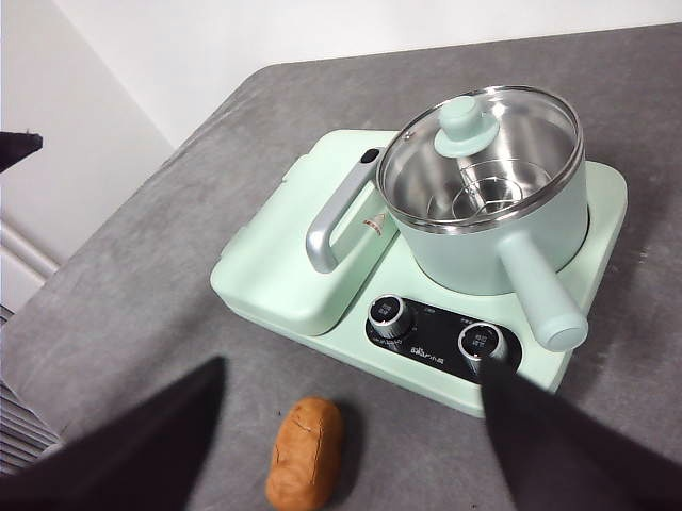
**Find the displacement vector from the gripper fingertips to the potato, in m, with components along the camera axes, x forward, y right, z down.**
(0.256, -0.035, 0.127)

**How far is the mint-green griddle from the closed-fingertip point along each camera axis (x forward, y right, z down)? Report x, y, z in m, measured from the fingertips.**
(0.343, -0.081, -0.005)

**Quick one: the lid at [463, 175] relative to the gripper fingertips, in m, axes x forward, y right, z down?**
(0.272, 0.092, -0.095)

**Position of the dial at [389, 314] w.r.t. the fingertips, camera axes x forward, y right, z down, in m.**
(0.275, 0.032, 0.021)

